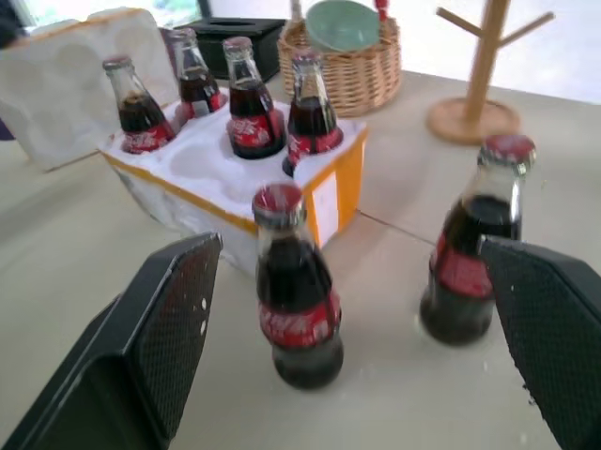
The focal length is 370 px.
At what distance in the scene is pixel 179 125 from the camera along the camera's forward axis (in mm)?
436

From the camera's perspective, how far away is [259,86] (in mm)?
376

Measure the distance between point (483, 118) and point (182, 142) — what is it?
1.389ft

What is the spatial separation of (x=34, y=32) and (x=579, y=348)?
655 mm

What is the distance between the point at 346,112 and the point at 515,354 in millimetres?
539

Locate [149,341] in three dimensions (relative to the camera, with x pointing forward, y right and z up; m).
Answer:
(0.060, -0.024, -0.019)

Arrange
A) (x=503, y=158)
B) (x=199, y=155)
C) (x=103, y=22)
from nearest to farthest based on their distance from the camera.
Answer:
(x=503, y=158), (x=199, y=155), (x=103, y=22)

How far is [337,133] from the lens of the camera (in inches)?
13.78

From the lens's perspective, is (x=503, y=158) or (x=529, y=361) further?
(x=503, y=158)

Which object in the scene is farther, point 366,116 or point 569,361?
point 366,116

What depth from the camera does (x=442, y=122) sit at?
54.0 cm

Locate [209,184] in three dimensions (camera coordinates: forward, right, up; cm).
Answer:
(33.9, -7.9, 3.8)

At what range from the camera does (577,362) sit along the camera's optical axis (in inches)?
2.54

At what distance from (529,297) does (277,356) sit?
0.217 metres

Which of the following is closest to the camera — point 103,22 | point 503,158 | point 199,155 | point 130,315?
point 130,315

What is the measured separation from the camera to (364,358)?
12.00 inches

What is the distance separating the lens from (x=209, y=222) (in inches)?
13.34

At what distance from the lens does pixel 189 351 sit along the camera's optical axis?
7.7 cm

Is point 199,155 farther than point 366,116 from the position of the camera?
No

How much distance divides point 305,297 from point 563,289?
161 mm

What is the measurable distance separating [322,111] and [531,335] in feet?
0.940

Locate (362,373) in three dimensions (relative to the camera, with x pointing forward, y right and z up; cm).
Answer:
(29.7, 5.3, -11.9)

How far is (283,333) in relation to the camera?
23.3 cm
